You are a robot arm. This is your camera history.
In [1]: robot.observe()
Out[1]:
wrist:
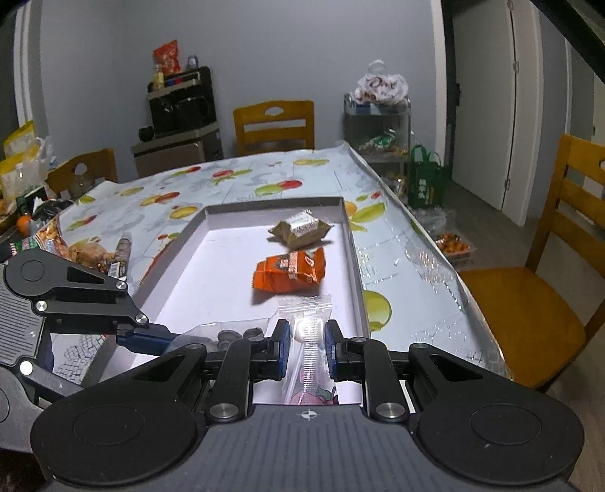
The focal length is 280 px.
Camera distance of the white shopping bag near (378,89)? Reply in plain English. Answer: About 46.1 inches.
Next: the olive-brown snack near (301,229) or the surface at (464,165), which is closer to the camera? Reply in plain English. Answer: The olive-brown snack near (301,229), by the look of it.
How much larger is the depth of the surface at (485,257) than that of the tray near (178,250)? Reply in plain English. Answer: Around 48.6 inches, I think.
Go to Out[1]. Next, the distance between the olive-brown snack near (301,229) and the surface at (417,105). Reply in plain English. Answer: Somewhere around 61.3 inches.
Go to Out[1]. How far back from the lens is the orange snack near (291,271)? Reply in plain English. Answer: It's about 9.8 inches away.
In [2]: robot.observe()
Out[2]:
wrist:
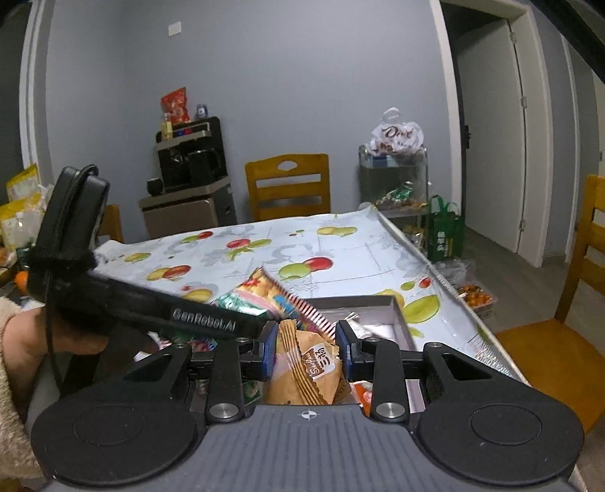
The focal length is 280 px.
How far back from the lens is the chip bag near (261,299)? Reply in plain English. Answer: About 8.8 inches.
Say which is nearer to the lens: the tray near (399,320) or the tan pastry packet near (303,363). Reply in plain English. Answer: The tan pastry packet is closest.
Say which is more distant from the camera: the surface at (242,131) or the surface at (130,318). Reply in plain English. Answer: That would be the surface at (242,131).
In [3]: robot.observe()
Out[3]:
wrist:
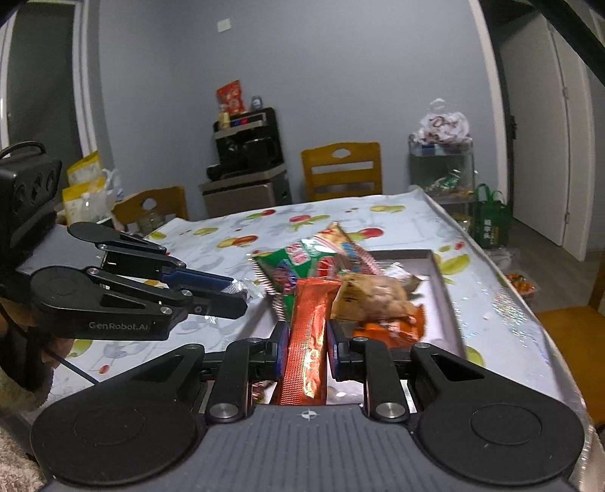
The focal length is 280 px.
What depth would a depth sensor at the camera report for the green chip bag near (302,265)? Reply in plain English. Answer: 11.5 inches, roughly.
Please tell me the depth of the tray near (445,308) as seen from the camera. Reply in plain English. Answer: About 10.1 inches from the camera.
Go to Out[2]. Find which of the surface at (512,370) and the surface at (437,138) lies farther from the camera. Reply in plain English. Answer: The farther one is the surface at (437,138).
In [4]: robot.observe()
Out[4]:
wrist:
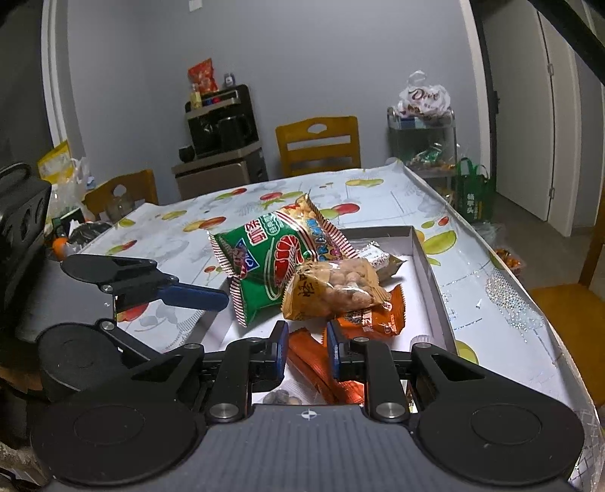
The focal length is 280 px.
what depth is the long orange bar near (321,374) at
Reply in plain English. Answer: Maybe 6.5 inches.
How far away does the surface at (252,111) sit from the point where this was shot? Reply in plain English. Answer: The surface at (252,111) sits about 55.1 inches away.
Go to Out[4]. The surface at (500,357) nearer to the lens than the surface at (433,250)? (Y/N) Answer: Y
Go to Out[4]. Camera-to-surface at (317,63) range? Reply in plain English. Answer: The camera is 50.0 inches from the surface at (317,63).
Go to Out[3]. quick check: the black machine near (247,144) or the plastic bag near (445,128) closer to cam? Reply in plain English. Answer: The plastic bag is closest.
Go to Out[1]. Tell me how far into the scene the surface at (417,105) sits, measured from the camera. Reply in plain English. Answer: It's about 55.6 inches away.
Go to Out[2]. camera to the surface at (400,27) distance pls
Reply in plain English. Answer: 45.2 inches or so.
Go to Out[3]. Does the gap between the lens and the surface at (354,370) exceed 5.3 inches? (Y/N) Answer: N
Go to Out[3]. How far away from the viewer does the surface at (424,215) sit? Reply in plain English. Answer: About 21.9 inches from the camera.
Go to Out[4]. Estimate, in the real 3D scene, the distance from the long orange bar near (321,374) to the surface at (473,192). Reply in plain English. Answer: They're about 62.2 inches apart.
